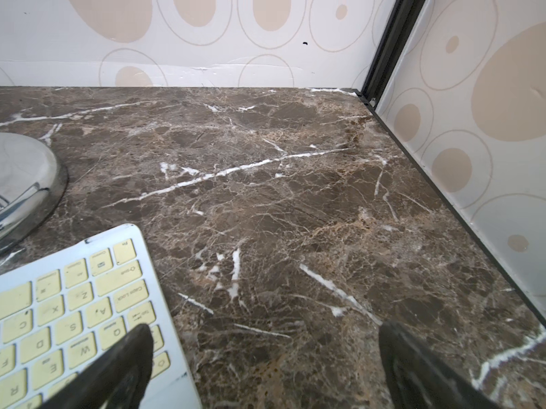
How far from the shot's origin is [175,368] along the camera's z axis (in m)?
0.14

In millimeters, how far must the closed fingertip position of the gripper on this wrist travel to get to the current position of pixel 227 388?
73

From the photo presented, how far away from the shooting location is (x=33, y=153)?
0.674 feet

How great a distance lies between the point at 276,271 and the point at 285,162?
0.422 ft

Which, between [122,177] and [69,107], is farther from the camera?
[69,107]

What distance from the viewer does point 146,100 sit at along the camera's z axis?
0.32 m

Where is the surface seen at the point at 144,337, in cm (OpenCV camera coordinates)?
(-5.0, 4.8, 8.7)

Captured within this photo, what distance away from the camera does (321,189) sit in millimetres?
251

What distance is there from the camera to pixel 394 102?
0.43m

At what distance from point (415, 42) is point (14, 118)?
571 mm

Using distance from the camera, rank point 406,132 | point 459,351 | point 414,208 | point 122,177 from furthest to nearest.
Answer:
point 406,132, point 414,208, point 122,177, point 459,351

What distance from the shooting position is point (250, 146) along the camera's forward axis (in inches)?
11.12

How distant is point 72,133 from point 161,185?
0.14m

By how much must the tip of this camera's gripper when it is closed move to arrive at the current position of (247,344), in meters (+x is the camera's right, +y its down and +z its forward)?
(-0.014, 0.038, 0.058)

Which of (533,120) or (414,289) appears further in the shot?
(533,120)

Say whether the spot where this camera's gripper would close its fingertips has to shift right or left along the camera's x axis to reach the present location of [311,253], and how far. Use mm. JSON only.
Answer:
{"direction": "right", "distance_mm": 36}

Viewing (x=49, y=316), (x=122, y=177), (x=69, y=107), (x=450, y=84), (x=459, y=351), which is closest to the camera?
(x=49, y=316)

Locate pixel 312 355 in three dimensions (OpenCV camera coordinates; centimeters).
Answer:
(2.6, 9.4, 15.4)

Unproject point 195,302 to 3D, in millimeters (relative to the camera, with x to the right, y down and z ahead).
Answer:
(-57, 67, 165)

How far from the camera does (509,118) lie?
26.3 centimetres

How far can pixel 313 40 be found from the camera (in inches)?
15.18

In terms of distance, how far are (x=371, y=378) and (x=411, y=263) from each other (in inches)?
3.87

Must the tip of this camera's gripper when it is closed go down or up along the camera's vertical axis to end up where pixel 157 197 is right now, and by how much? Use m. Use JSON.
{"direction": "up", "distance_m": 0.057}

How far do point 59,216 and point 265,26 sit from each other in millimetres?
363

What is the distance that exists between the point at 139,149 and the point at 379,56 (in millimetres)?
419

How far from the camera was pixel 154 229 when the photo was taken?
7.74 inches

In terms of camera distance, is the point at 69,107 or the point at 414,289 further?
the point at 69,107
